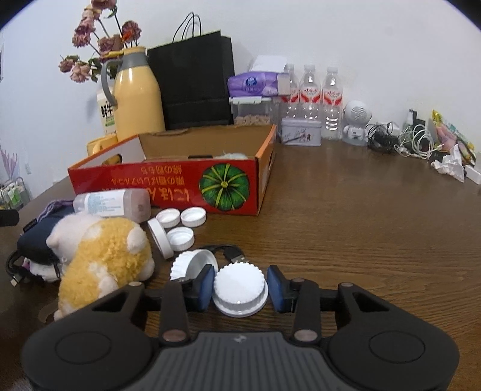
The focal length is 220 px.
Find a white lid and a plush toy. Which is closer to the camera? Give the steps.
White lid: pixel (157, 231), depth ~ 18.7 cm
Plush toy: pixel (109, 253), depth ~ 14.2 cm
Depths: 14.2 < 18.7
Closer: plush toy
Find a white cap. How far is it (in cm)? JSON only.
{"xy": [241, 291], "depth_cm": 12.3}
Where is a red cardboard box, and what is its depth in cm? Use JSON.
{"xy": [176, 166], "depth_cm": 24.7}
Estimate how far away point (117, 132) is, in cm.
50.8
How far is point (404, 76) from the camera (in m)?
0.453
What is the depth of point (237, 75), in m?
0.501
